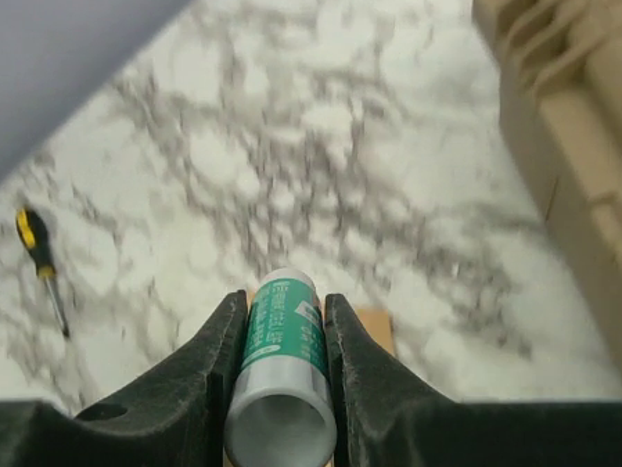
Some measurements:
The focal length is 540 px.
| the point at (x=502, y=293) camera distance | 43.3 cm |
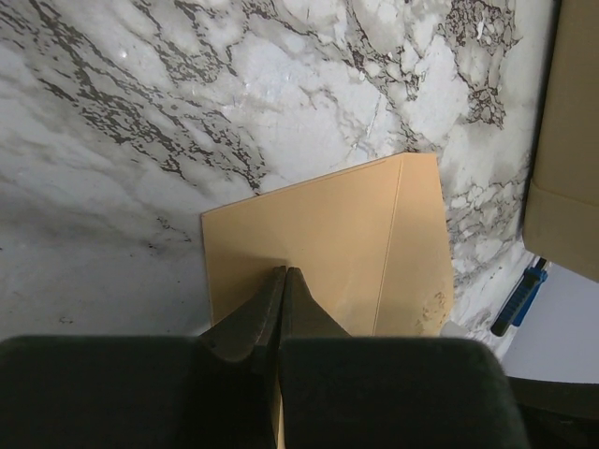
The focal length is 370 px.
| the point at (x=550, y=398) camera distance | 15.0 cm |
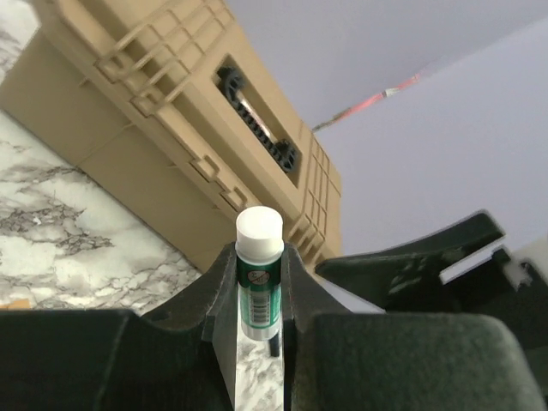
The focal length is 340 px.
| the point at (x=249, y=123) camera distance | 39.2 cm |
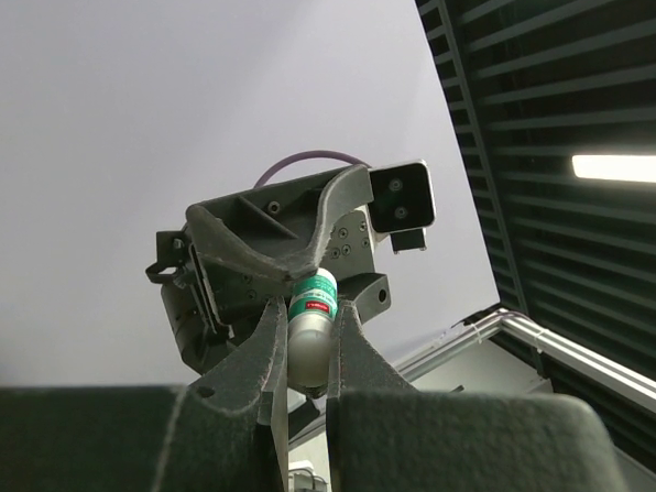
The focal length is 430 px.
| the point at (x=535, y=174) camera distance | 228.0 cm |
